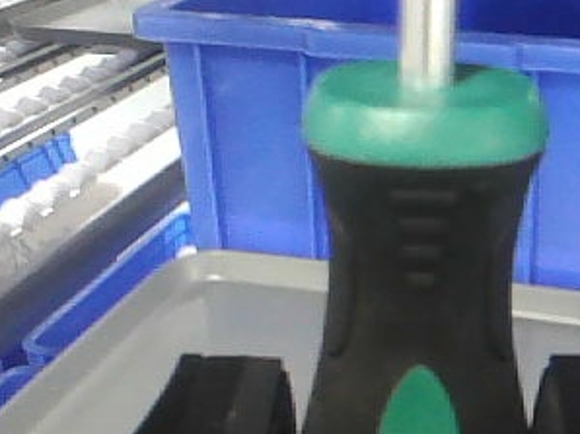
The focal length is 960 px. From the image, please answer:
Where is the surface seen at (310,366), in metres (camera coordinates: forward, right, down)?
(0.529, 0.012, 0.081)

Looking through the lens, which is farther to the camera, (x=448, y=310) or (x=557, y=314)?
(x=557, y=314)

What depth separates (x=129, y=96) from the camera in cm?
112.5

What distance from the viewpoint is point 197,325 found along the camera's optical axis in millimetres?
576

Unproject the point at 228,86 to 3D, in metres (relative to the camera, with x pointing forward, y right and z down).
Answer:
(0.580, -0.036, -0.078)

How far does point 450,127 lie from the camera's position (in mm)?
101

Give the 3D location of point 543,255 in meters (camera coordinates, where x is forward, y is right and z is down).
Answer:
(0.552, 0.148, 0.023)

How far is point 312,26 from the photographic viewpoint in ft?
1.760

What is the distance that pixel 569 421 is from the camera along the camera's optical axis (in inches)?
3.98

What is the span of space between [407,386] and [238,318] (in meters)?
0.477

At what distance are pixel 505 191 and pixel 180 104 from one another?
515 millimetres

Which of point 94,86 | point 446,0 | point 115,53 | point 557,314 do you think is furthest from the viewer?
point 115,53

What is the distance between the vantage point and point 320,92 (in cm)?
10.9

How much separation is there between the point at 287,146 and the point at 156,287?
117 mm

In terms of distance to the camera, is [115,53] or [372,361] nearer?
[372,361]

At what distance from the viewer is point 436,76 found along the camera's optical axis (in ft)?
0.346

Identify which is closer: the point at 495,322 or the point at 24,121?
the point at 495,322

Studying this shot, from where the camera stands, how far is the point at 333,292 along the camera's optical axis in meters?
0.111

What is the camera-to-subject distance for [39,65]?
1193 mm

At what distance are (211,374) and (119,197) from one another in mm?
603

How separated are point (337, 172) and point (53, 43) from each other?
116.5 cm

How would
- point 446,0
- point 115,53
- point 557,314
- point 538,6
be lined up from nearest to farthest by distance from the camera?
1. point 446,0
2. point 557,314
3. point 538,6
4. point 115,53

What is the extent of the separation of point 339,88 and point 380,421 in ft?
0.122
